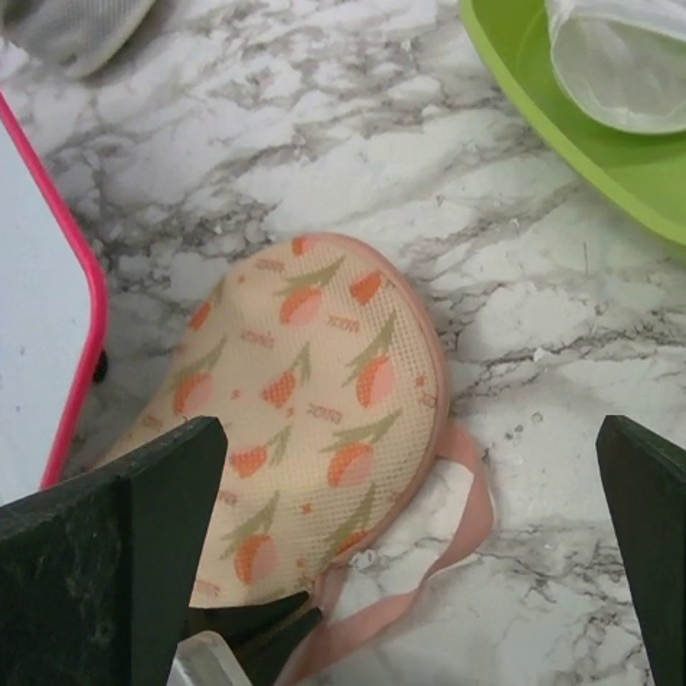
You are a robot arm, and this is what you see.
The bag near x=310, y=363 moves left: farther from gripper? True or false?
True.

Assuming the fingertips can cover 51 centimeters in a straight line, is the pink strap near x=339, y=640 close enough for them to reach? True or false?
True.

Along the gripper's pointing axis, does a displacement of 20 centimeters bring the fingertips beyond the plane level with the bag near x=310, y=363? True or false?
True.

